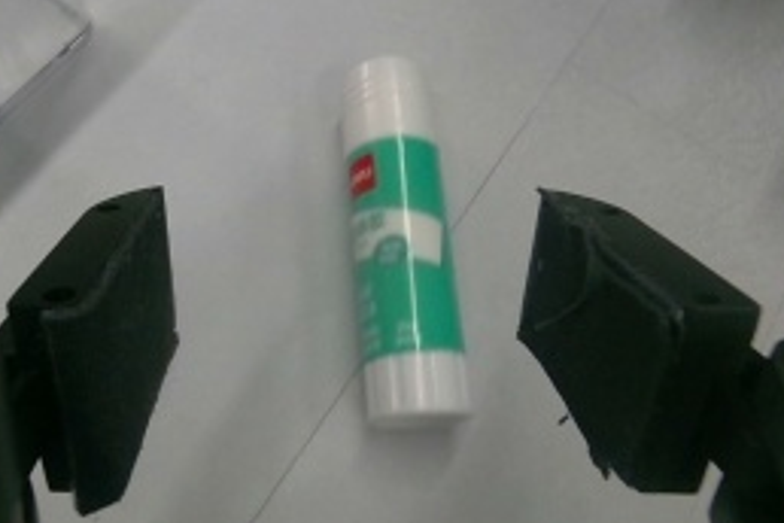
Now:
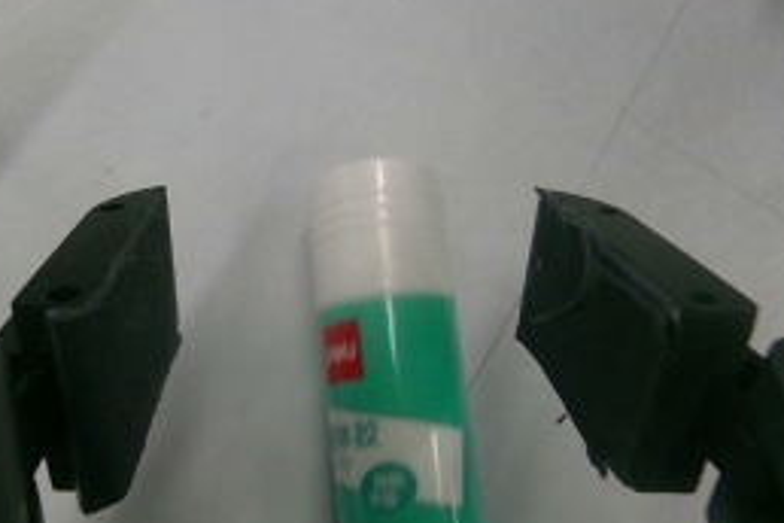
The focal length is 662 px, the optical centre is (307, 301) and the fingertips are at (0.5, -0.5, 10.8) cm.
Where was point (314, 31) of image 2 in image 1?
out of view
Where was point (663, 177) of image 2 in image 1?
[596, 104]
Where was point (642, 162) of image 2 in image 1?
[580, 93]
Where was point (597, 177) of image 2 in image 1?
[546, 102]
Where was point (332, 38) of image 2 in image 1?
[358, 2]
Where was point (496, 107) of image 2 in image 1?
[474, 53]
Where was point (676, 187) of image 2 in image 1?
[605, 110]
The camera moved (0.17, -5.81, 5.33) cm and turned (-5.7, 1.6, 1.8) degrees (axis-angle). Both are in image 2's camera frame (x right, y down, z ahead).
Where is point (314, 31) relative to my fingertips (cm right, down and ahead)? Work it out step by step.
Same point in image 1: out of view, so can't triangulate
Depth by eye ≈ 15.0 cm
Right of the camera = (x − centre x) × depth / focal length = (314 − 307) × 15.0 / 662 = 0.2 cm
Down from the camera = (y − centre y) × depth / focal length = (31 − 301) × 15.0 / 662 = -6.1 cm
Offset = (right, down, depth) − fingertips = (0.2, -6.1, 15.0) − (0.5, -0.5, 10.8) = (-0.3, -5.6, 4.2) cm
Is that point where the fingertips would close? no
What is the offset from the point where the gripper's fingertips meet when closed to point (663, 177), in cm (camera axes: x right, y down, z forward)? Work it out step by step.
Same point in image 1: (596, 104)
Lens distortion: small
Without the rotation = (596, 104) rotated by (5.7, -1.6, -1.8) degrees = (577, 24)
Shift in y = 24 − 177 = -153 px
Pixels from centre = 24 − 301 = -277 px
Depth = (focal length × move down − pixels from centre × move ahead) / shift = (662 × (-5.81) − (-277) × 5.33) / (-153) = (-3846.22 − (-1476.41)) / (-153) = -2369.81 / (-153) = 15.5 cm
Right of the camera = (x − centre x) × depth / focal length = (663 − 307) × 15.5 / 662 = 8.3 cm
Down from the camera = (y − centre y) × depth / focal length = (177 − 301) × 15.5 / 662 = -2.9 cm
Offset = (right, down, depth) − fingertips = (8.3, -2.9, 15.5) − (0.5, -0.5, 10.8) = (7.8, -2.4, 4.7) cm
Is that point where the fingertips would close? no
